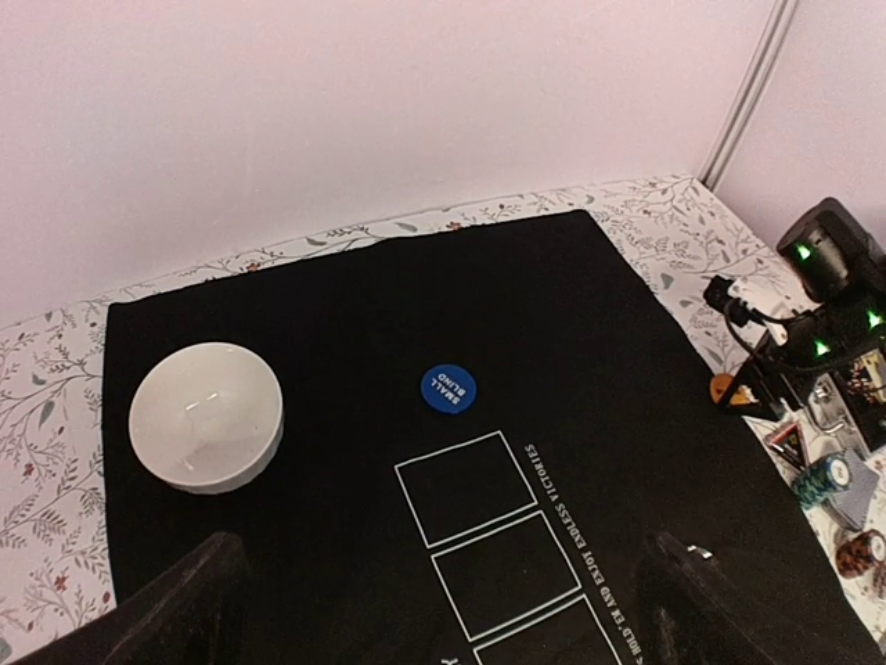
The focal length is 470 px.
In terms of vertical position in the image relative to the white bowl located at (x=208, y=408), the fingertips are further down.
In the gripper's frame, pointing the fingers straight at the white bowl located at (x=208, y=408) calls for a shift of 18.4 centimeters to the left and 11.9 centimeters down.
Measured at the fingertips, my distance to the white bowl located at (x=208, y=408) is 30.9 centimeters.
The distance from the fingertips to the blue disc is 31.8 centimeters.
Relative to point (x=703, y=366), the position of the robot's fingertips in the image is lower.
